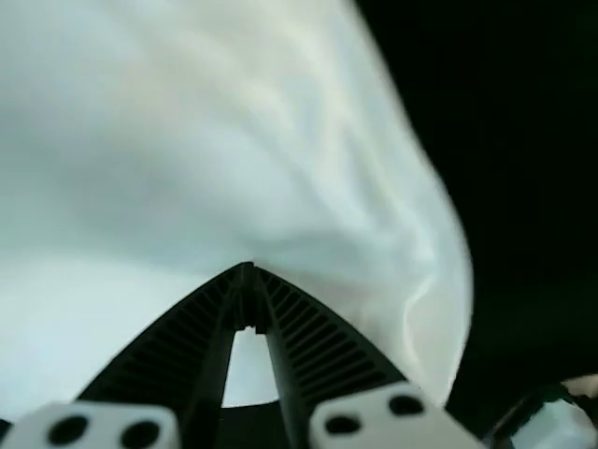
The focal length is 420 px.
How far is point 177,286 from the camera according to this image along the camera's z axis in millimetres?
165

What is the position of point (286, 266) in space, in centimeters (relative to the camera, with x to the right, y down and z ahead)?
(-0.5, 1.6, 16.4)

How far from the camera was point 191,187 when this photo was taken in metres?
0.15

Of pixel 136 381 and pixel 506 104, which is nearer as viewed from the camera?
pixel 136 381

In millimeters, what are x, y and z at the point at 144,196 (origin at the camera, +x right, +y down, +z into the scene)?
(-56, -10, 153)

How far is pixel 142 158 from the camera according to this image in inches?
5.81

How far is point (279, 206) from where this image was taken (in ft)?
0.51

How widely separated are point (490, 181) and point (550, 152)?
0.87 inches

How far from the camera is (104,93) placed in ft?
0.46

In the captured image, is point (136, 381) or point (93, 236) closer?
point (136, 381)

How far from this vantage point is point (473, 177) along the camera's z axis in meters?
0.15

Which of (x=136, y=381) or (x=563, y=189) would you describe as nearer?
(x=136, y=381)

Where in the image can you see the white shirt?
(233, 140)

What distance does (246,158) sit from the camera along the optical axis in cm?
14.7

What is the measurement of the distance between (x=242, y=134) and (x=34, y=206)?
8.0cm

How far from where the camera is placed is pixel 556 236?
0.16m

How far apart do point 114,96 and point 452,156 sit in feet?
0.38

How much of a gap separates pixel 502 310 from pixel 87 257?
16.8 centimetres
